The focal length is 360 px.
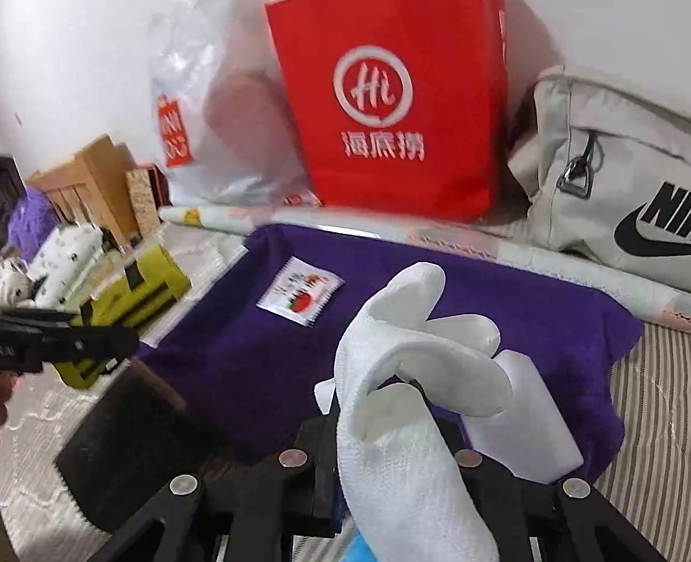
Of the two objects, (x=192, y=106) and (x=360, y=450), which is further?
(x=192, y=106)

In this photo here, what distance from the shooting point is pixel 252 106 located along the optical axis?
39.3 cm

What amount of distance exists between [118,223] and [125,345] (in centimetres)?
89.4

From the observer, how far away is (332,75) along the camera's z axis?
0.326 meters

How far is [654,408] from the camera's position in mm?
181

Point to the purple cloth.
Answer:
[489, 311]

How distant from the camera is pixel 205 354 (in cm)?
30.4

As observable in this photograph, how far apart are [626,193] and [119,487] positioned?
1.446 feet

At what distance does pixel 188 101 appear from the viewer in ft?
1.195

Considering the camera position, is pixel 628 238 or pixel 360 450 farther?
pixel 628 238

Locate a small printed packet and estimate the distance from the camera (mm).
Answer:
(299, 291), 334 mm

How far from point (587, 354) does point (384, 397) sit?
19.9cm

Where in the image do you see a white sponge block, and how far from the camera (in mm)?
(523,427), 159 mm

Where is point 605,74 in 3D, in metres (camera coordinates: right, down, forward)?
(0.219, -0.187, 0.210)

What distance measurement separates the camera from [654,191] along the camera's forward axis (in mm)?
205

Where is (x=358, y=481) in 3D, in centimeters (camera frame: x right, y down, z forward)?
(0.2, 4.2, 6.7)

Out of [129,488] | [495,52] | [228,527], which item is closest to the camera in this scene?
[228,527]

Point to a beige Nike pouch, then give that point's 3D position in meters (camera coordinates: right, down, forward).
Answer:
(668,196), at (0.263, -0.076, 0.198)

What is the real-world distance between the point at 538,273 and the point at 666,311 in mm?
127

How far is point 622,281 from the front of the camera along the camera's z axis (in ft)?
0.767

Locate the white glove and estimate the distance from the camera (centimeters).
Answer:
[414, 415], 7.7 centimeters

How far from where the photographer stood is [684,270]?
0.670 feet
